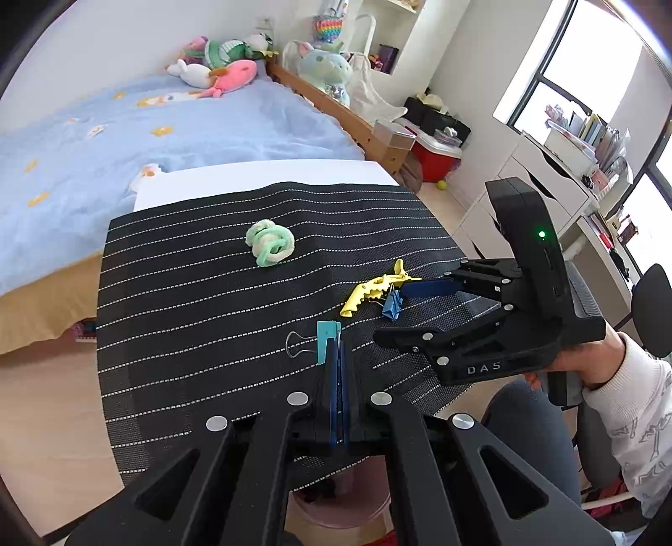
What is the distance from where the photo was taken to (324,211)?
0.967ft

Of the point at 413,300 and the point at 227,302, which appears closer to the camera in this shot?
the point at 227,302

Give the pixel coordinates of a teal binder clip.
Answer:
(322,338)

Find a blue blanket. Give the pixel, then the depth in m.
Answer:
(147, 139), 0.428 m

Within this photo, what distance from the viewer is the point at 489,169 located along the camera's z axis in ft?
4.25

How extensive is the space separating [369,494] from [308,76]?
4.633ft

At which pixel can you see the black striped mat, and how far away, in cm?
(202, 303), 19.0 cm

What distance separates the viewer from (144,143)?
41.1 cm

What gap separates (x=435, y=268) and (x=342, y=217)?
0.409ft

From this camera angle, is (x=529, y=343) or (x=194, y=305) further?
(x=194, y=305)

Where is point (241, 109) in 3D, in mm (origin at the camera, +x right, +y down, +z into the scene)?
(-301, -538, 620)

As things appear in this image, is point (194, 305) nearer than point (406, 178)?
Yes

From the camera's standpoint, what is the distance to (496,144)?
1200mm

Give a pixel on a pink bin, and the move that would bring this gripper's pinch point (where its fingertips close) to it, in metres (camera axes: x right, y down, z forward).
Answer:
[336,504], offset (-0.005, 0.442, 0.280)

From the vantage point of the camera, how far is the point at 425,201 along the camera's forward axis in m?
1.39

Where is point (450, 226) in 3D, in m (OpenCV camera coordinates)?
(0.616, -0.326, 1.321)

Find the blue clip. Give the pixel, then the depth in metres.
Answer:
(392, 309), 0.227 metres

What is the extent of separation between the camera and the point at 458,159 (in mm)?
1423

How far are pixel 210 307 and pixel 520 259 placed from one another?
21.6 cm

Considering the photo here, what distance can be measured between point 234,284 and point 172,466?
17.7 centimetres

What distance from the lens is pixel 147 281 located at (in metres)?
0.18

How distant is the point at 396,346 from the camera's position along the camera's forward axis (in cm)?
18.7

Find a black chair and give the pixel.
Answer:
(655, 303)
